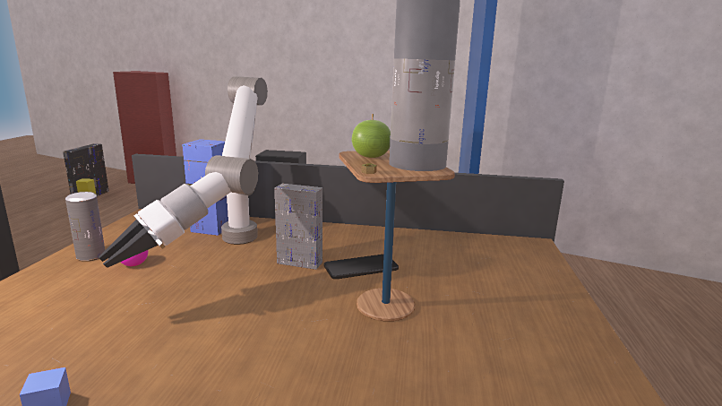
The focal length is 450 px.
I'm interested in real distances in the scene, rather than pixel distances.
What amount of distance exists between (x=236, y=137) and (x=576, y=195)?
2229mm

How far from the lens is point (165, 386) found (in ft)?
1.932

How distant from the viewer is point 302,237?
2.970 feet

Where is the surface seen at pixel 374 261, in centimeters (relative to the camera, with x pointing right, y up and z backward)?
(2.9, -12.2, -94.4)

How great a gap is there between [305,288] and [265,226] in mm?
343

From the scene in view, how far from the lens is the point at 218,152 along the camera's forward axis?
104.1 centimetres

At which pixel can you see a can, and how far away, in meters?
(85,226), 0.906 meters

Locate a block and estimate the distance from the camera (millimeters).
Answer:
[45,393], 528 millimeters

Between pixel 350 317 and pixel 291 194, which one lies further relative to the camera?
pixel 291 194

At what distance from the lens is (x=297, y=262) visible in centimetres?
92.5

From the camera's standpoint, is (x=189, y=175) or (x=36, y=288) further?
(x=189, y=175)

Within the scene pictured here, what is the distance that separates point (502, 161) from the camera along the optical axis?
104.82 inches

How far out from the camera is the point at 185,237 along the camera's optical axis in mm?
1064

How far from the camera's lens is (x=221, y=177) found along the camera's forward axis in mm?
755

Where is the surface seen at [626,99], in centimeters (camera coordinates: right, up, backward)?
(136.3, 53.3, -230.2)

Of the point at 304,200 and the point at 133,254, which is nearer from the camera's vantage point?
the point at 133,254

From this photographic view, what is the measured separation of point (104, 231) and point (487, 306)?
0.888 metres

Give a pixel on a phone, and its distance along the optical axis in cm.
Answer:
(356, 266), 91.8 cm

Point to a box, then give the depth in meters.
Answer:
[298, 225], 0.899 meters

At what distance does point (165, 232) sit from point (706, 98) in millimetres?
2504

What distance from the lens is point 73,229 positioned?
907mm
